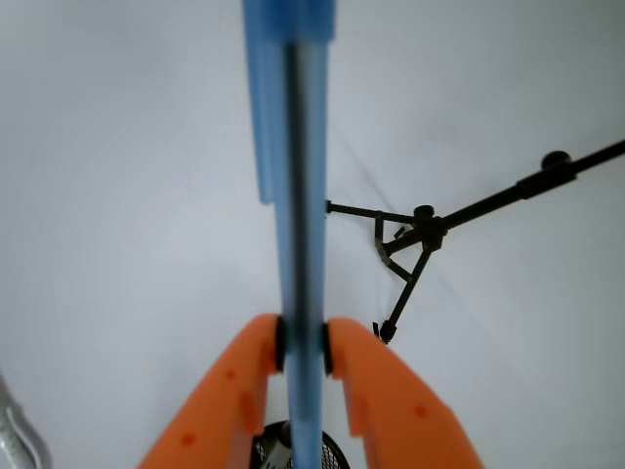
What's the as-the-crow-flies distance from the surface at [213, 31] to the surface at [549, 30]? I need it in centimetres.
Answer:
34.4 centimetres.
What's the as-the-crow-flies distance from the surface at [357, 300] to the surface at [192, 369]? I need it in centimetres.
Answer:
19.1 centimetres.
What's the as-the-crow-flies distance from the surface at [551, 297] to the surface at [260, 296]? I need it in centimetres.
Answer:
36.8 centimetres.
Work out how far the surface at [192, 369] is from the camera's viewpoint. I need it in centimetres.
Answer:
25.1 centimetres.
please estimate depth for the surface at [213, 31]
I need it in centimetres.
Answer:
38.2 centimetres.
